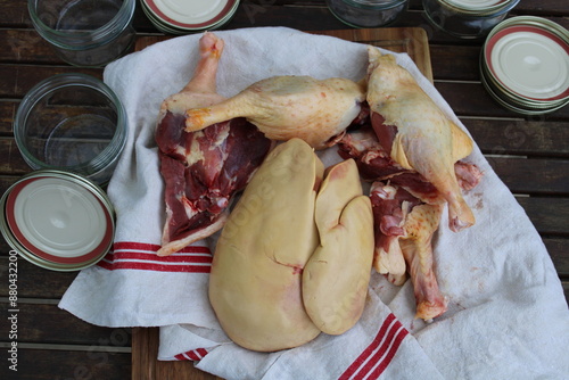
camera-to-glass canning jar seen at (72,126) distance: 98.6 centimeters
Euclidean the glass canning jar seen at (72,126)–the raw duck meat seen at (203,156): 15.6 centimeters
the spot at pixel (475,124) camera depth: 102.8 centimeters
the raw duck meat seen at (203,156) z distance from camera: 91.2 centimeters
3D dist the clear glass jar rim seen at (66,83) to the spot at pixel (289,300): 31.0 centimeters
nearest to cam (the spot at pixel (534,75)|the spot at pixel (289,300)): the spot at pixel (289,300)
